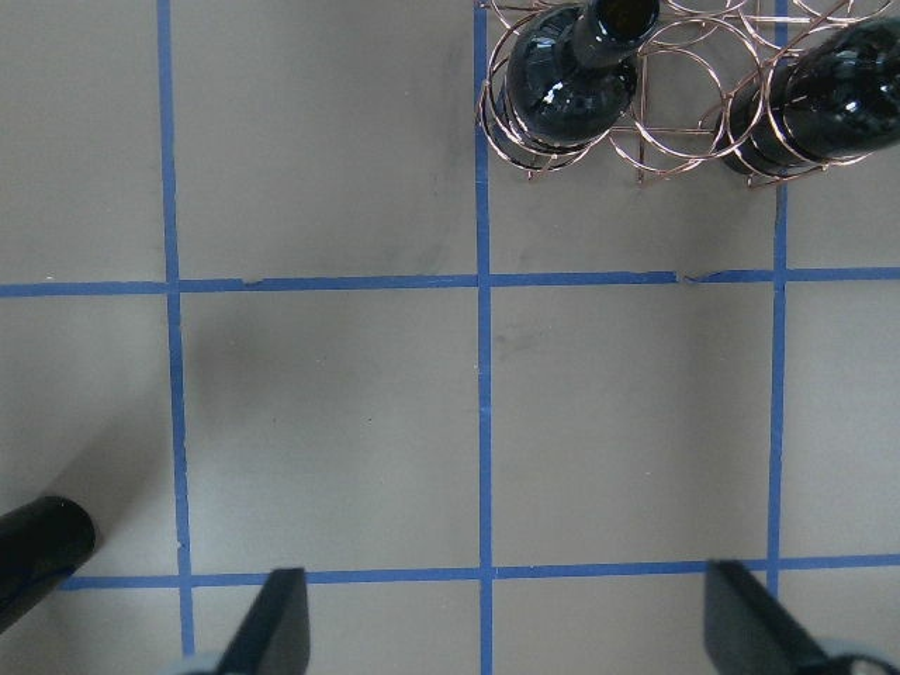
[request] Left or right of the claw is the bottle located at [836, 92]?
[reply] Right, that's it.
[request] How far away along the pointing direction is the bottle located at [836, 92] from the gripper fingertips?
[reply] The bottle located at [836, 92] is 21.0 centimetres ahead.
